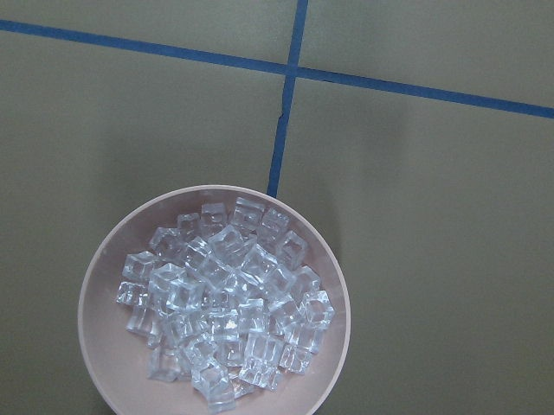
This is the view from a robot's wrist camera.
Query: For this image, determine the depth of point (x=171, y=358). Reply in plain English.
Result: Looking through the camera, point (x=171, y=358) is about 35 cm away.
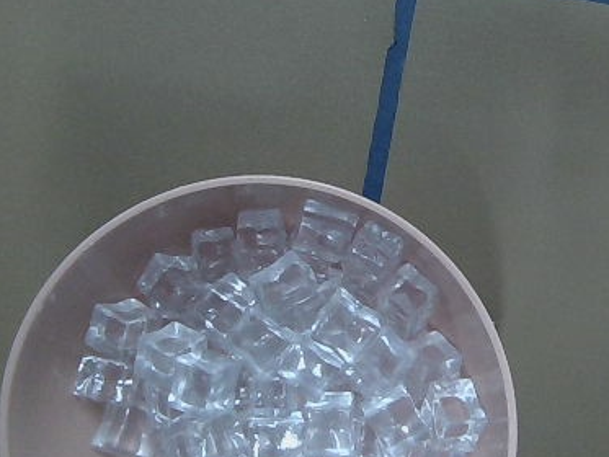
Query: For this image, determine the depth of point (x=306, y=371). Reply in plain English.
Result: Looking through the camera, point (x=306, y=371) is about 34 cm away.
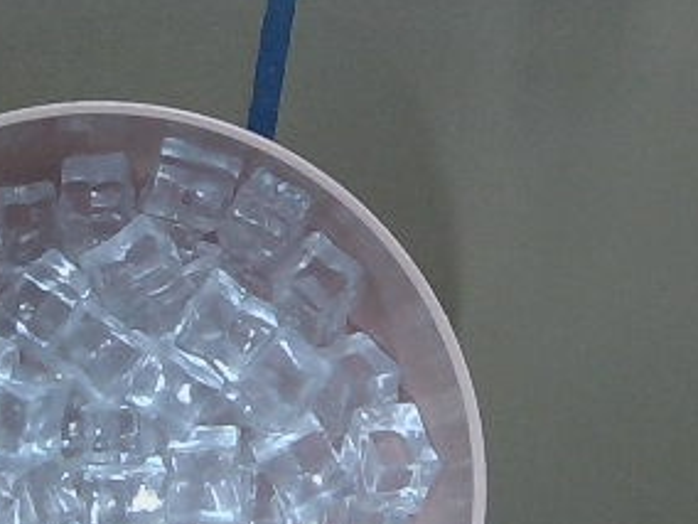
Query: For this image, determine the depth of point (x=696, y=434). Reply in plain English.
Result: Looking through the camera, point (x=696, y=434) is about 41 cm away.
